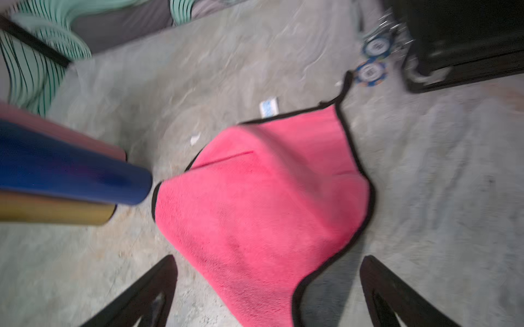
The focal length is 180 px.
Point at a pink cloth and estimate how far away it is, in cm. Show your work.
Position in the image: (264, 209)
Edge pixels: (203, 275), (349, 148)
Span in the image = √((349 - 203)² + (275 - 148)²) = 194 px
Actual span ≈ 23.8 cm
Depth = focal length × actual span / span in the image = 180 × 23.8 / 194 = 22.1 cm
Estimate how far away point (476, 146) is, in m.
0.19
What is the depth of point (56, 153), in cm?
21.4
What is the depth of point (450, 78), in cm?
20.0
